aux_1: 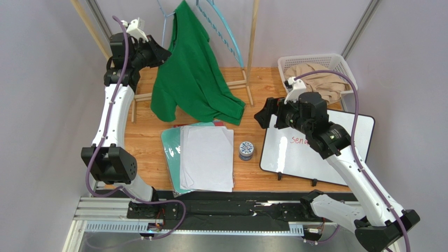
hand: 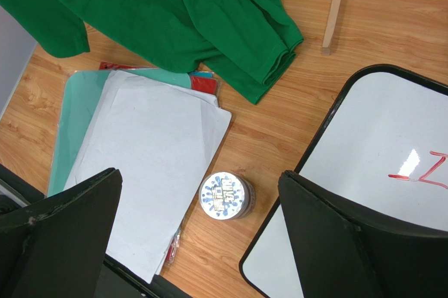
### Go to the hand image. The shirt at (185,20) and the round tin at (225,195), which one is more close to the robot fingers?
The round tin

